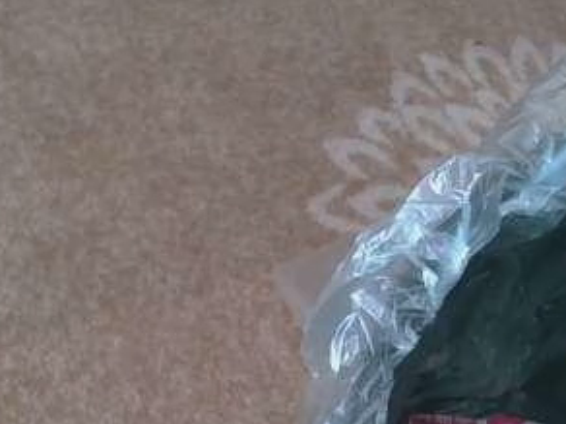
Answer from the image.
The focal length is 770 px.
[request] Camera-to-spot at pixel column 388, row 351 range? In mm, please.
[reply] 151 millimeters.
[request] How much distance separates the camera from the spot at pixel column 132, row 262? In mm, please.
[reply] 506 millimeters.
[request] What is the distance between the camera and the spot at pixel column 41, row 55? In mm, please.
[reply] 596 millimeters.
